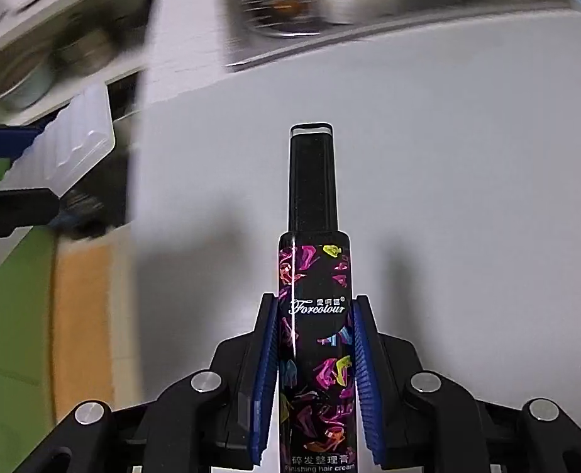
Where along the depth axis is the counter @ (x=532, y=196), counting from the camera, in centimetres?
About 21.1 centimetres from the camera.
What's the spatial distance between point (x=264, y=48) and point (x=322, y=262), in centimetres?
Roughly 27.8 centimetres in a straight line.
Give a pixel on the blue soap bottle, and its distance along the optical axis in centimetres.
This photo doesn't show any blue soap bottle.
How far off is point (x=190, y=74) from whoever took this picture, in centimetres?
The depth is 33.5 centimetres.
